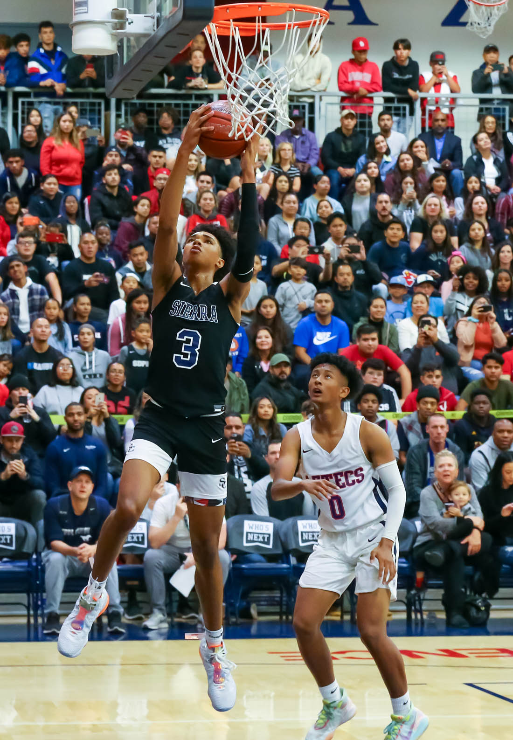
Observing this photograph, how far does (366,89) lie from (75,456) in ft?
28.9

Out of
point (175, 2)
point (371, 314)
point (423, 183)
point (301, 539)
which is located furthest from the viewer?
point (423, 183)

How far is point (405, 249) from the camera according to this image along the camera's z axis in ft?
44.4

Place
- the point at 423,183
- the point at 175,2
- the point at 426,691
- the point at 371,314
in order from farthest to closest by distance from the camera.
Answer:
1. the point at 423,183
2. the point at 371,314
3. the point at 426,691
4. the point at 175,2

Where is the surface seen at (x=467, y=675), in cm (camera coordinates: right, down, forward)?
(155, 225, 793)

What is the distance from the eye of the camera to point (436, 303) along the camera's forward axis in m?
12.8

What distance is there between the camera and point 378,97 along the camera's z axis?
16.5 meters

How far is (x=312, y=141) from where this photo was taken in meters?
14.7

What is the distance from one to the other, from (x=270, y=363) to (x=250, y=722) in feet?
16.3

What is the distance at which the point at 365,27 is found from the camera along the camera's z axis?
18438mm

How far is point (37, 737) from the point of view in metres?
6.10

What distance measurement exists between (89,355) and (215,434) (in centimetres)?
569

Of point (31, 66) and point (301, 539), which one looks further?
point (31, 66)

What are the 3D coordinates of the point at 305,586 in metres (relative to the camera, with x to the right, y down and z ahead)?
(0.26, 1.16, 5.76)

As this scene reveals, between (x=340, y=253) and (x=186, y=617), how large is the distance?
4981 millimetres

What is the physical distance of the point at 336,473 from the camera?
586cm

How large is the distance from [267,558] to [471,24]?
9.70 m

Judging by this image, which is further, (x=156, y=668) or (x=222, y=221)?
(x=222, y=221)

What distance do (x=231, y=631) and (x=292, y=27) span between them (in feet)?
18.4

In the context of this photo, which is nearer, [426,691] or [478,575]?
[426,691]

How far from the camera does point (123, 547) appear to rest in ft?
31.6

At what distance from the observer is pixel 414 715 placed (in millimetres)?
5684

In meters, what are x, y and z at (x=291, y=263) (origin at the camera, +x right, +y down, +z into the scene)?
(0.40, -1.19, 12.12)
